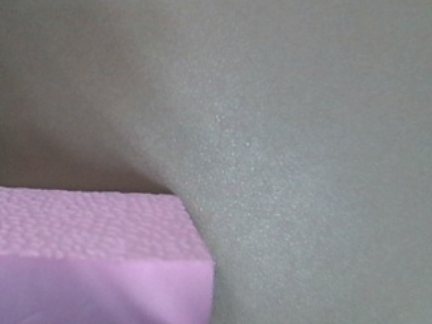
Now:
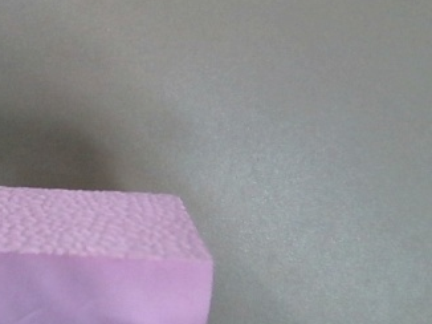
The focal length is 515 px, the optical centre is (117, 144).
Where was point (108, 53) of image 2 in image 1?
[266, 28]
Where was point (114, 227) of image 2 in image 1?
moved
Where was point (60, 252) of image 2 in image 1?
moved
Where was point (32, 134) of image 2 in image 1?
[131, 124]
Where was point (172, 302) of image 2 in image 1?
moved
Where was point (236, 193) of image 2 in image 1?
[388, 255]
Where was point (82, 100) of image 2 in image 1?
[214, 88]
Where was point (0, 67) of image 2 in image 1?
[103, 13]
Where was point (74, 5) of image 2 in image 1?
out of view
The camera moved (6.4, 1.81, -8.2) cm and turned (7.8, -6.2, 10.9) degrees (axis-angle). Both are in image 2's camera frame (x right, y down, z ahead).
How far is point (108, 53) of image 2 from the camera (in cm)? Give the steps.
Same point in image 1: (266, 28)
Lens distortion: small
With the camera's turn undone = (266, 28) rotated by (-7.8, 6.2, -10.9) degrees = (305, 65)
Shift in x = 305 − 108 = 197 px
Pixels from centre = 305 − 117 = 188 px
Depth = (focal length × move right − pixels from centre × move ahead) / shift = (515 × 6.4 − 188 × (-8.2)) / 197 = (3296 − (-1541.6)) / 197 = 4837.6 / 197 = 24.6 cm
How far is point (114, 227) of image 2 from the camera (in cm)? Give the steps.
Same point in image 1: it moved, so can't triangulate
Depth ≈ 13.0 cm
